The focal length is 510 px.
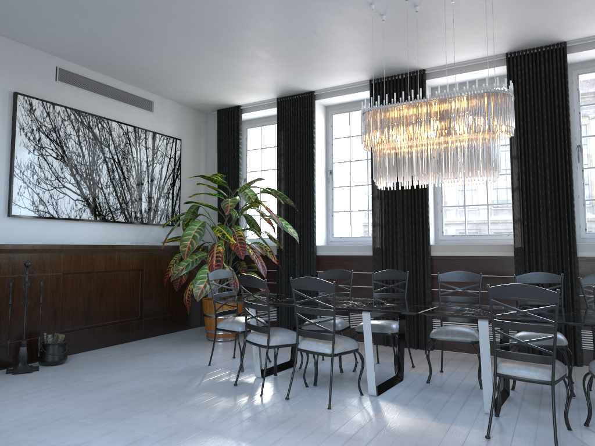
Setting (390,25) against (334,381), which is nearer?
(334,381)

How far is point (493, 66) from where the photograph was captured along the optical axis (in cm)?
582

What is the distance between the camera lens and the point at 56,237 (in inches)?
222

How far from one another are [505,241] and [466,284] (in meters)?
0.69

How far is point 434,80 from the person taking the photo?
6.25 metres

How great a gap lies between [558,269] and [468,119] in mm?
2326

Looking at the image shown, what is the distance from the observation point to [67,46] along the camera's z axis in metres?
5.46

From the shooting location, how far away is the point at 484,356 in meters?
3.60

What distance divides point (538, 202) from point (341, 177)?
264 centimetres

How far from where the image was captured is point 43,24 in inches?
194

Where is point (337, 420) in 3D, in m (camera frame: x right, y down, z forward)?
(0.28, 1.49, 3.52)

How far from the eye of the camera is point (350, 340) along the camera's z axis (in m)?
4.07

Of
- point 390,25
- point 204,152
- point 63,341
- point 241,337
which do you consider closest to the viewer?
point 390,25

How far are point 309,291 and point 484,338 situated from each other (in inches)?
134

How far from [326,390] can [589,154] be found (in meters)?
3.80

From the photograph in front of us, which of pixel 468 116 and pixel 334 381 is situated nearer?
pixel 468 116

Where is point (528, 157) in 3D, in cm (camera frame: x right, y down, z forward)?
(247, -48, 550)

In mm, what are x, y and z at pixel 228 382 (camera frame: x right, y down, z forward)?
(-610, 1582, 4521)

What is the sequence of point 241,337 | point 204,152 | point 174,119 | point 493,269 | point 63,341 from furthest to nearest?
1. point 204,152
2. point 174,119
3. point 241,337
4. point 493,269
5. point 63,341

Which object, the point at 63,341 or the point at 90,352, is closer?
the point at 63,341

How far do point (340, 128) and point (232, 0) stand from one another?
10.2ft

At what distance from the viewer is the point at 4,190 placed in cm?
514

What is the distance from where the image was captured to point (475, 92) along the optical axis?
395 cm
